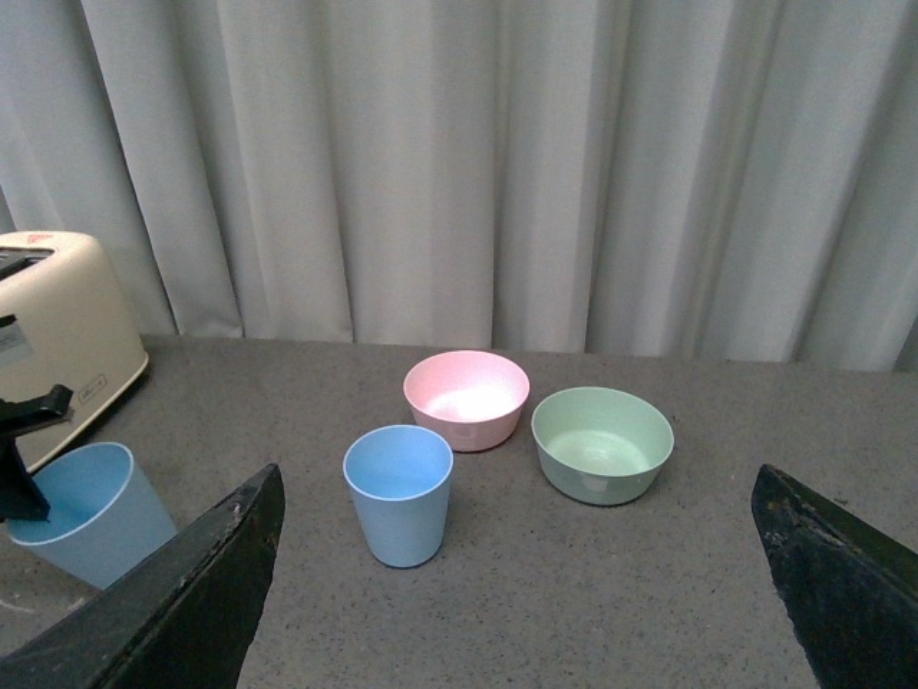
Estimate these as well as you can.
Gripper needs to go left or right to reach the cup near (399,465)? left
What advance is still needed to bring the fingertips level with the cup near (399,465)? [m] 0.266 m
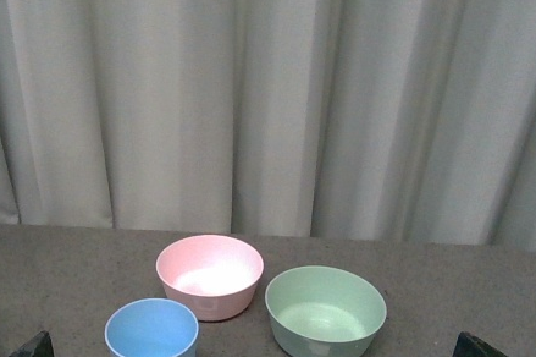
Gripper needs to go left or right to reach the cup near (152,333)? left
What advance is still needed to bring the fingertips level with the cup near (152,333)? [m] 0.267 m
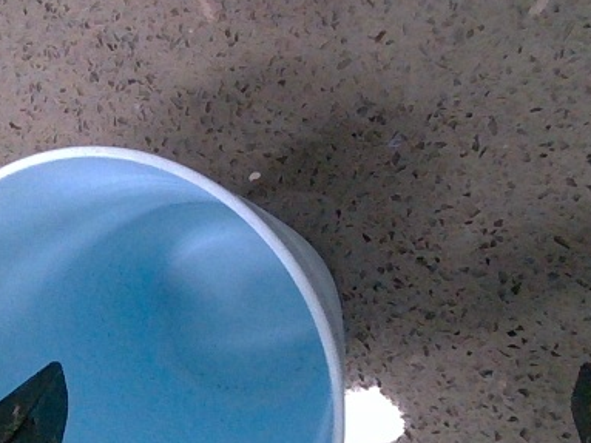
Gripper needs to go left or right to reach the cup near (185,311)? left
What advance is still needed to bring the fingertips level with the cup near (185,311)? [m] 0.066 m
